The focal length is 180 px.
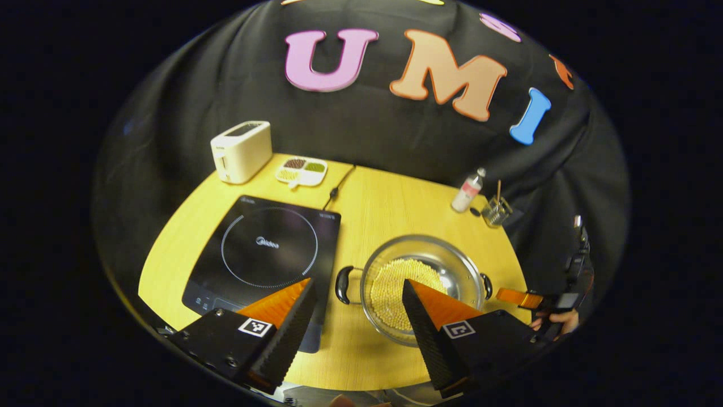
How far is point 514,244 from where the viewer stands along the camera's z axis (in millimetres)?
621

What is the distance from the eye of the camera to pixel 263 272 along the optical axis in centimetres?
25.4

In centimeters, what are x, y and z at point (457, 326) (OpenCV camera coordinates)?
(4.8, 6.8, 6.0)

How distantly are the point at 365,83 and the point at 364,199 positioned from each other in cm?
39.9

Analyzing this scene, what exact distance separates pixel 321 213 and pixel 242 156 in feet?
1.00

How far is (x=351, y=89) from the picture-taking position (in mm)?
439

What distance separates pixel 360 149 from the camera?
605 mm

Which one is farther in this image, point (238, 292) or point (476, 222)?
point (476, 222)

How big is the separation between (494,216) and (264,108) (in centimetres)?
93.3

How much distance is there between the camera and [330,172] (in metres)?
0.60

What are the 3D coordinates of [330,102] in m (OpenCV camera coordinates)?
(-0.097, -0.356, 0.478)

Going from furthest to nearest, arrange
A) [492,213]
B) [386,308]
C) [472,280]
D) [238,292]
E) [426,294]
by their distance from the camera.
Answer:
[492,213] → [472,280] → [386,308] → [238,292] → [426,294]

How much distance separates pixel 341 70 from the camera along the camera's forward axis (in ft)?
1.28

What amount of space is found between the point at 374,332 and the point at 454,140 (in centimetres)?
65.1

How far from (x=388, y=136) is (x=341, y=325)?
594mm

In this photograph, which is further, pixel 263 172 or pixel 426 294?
pixel 263 172

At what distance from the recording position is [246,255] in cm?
26.7

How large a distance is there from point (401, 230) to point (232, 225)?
16.05 inches

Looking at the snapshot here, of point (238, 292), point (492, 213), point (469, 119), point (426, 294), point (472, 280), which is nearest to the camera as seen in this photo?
point (426, 294)

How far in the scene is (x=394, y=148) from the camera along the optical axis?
591 millimetres

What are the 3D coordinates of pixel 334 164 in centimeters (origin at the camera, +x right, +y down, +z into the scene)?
(-9.9, -16.5, 64.8)

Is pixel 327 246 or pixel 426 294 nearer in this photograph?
pixel 426 294

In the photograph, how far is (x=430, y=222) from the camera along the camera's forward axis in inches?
20.07
